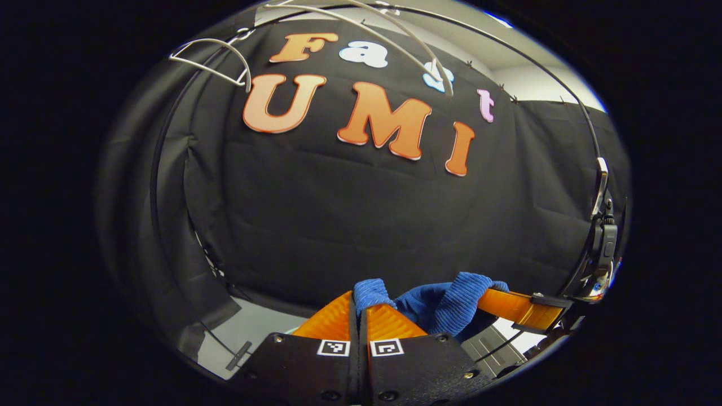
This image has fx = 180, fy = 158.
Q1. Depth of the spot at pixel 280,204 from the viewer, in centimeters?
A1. Close to 64.5 cm.

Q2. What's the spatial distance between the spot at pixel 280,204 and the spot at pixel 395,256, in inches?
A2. ~22.2 in

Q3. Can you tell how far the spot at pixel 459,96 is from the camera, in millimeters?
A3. 653 mm, roughly.

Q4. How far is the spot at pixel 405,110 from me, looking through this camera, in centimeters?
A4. I'd estimate 60.9 cm.

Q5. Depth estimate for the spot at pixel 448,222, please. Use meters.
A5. 0.797 m from the camera.

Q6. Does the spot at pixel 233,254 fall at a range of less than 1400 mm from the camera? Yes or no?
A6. yes

